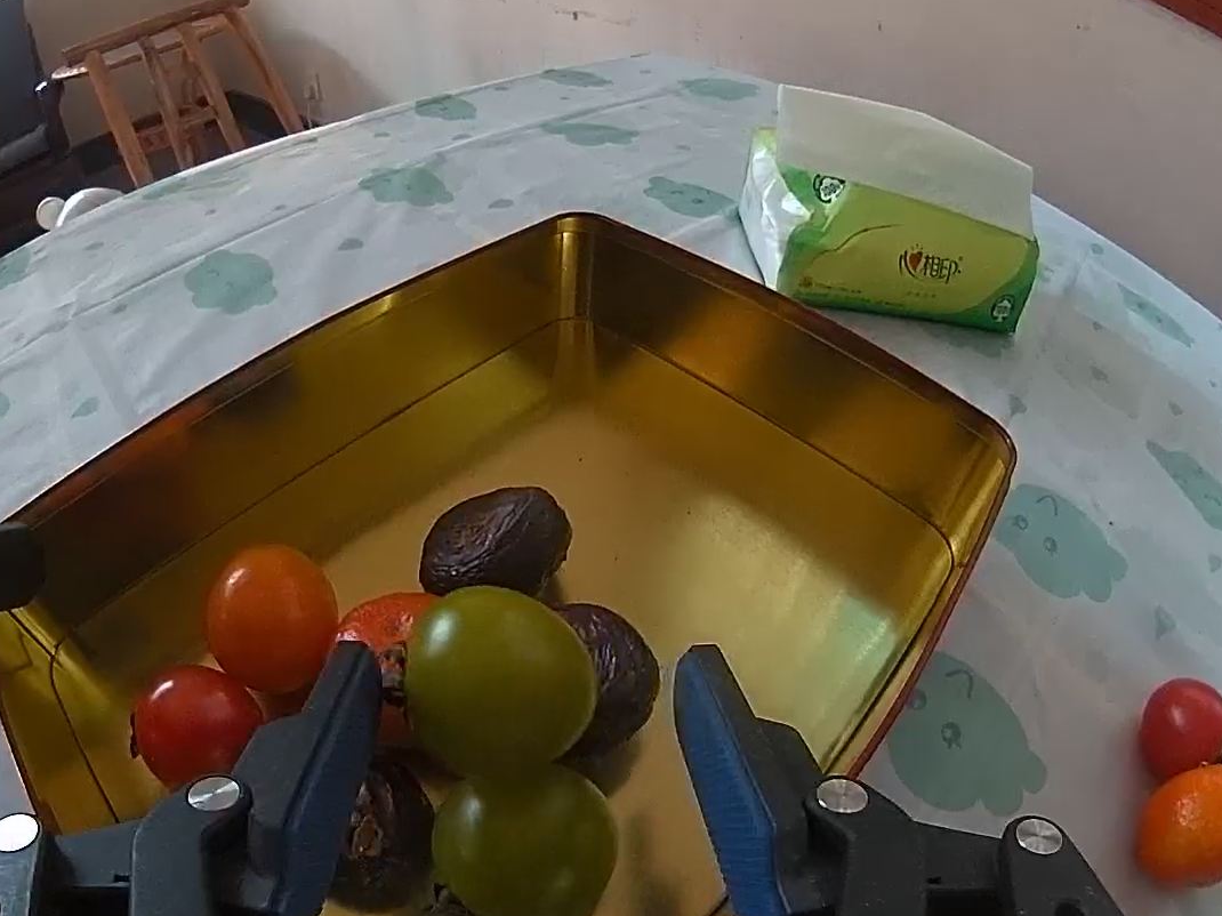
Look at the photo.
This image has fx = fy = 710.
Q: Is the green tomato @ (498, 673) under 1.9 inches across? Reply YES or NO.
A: YES.
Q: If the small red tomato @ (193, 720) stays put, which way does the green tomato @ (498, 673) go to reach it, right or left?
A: Left.
